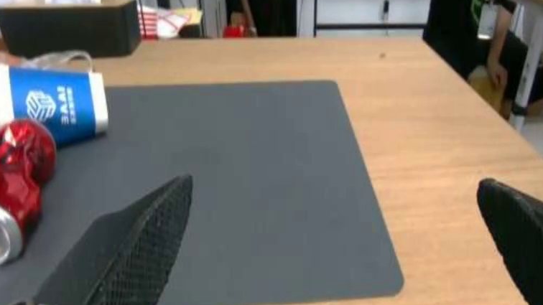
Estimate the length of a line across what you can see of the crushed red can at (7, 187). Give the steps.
Physical size ≈ 12.5 cm
Endpoints: (7, 125), (7, 261)
Apparent size = 261 - 125 = 136 px
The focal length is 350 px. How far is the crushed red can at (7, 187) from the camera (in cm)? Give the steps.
Depth = focal length × physical size / apparent size = 350 × 12.5 / 136 = 32.2 cm
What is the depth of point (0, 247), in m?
0.290
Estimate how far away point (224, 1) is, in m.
2.653
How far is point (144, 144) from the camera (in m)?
0.445
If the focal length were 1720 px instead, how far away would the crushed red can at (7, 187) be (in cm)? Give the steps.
Depth = focal length × physical size / apparent size = 1720 × 12.5 / 136 = 158.1 cm
